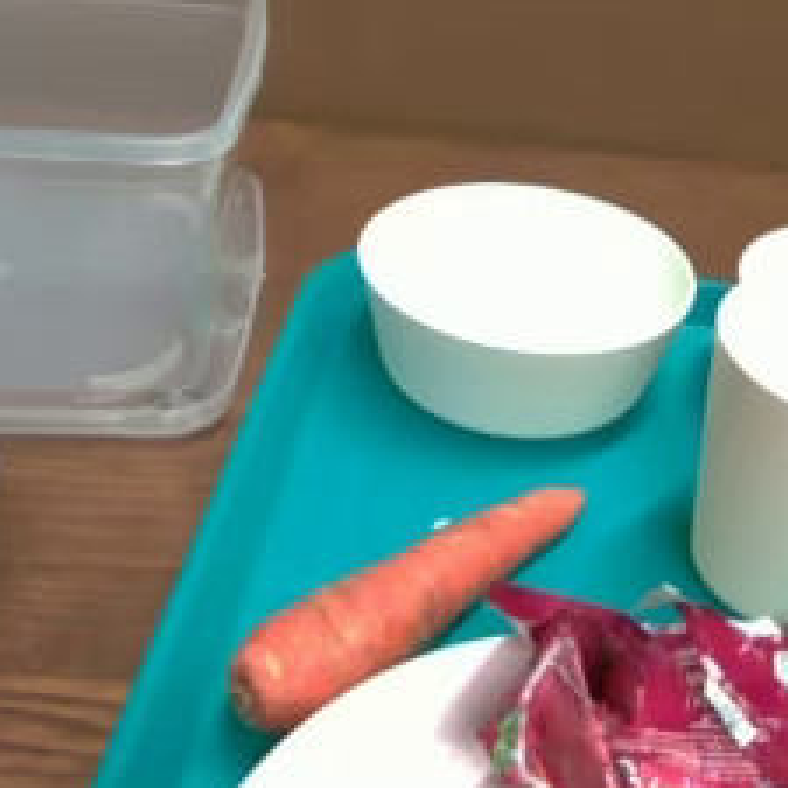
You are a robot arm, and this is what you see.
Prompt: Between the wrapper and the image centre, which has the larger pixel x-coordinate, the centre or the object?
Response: the object

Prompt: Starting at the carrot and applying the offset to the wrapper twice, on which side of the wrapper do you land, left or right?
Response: right

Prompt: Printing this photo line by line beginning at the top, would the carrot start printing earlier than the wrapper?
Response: yes

